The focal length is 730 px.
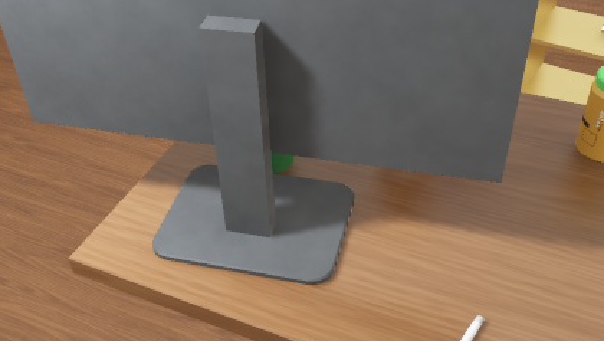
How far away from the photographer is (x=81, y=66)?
2.621 ft

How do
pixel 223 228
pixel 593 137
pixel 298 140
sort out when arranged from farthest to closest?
1. pixel 593 137
2. pixel 223 228
3. pixel 298 140

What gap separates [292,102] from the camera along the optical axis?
761 mm

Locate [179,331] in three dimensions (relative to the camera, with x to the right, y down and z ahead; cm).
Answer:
(-32.8, 43.1, 192.7)

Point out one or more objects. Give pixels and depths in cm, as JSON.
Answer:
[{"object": "monitor", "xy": [281, 5], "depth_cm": 69.3}]

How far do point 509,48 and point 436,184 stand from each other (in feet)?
0.988

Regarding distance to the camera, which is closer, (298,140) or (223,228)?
(298,140)

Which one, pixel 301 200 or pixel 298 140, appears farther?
pixel 301 200

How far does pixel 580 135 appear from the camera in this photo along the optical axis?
96.6 cm

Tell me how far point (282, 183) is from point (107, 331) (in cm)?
119.1

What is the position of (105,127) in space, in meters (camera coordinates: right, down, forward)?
(-0.230, -0.050, 0.849)

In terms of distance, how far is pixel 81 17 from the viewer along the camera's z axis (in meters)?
0.757

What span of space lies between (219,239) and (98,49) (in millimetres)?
256

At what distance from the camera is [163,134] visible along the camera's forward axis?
32.82 inches

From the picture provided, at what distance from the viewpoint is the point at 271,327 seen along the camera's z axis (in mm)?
772

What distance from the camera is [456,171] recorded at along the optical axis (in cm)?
76.7

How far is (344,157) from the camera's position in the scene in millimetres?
791

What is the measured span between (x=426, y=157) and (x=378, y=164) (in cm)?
5.1
